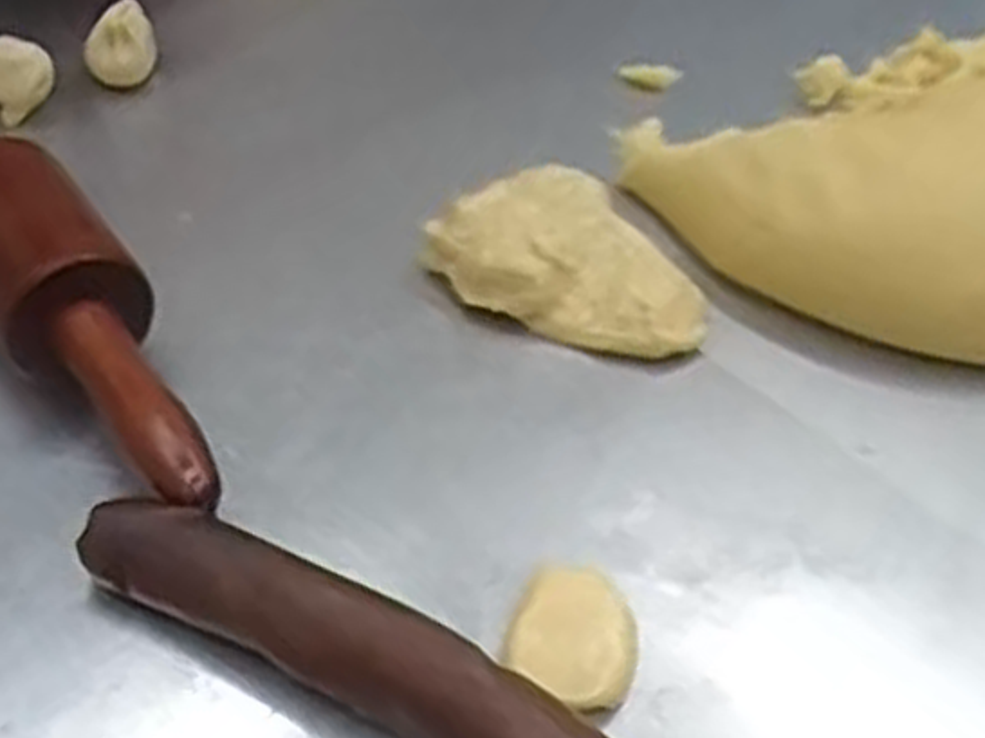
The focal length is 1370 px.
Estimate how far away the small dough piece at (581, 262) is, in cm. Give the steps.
Edge pixels: (430, 219), (706, 333)
Physical span ~ 12.1 cm
Apparent span = sqrt((706 - 430)**2 + (333 - 219)**2) = 299 px
Distance from the camera = focal length * physical span / apparent span = 1370 * 12.1 / 299 = 55.4 cm
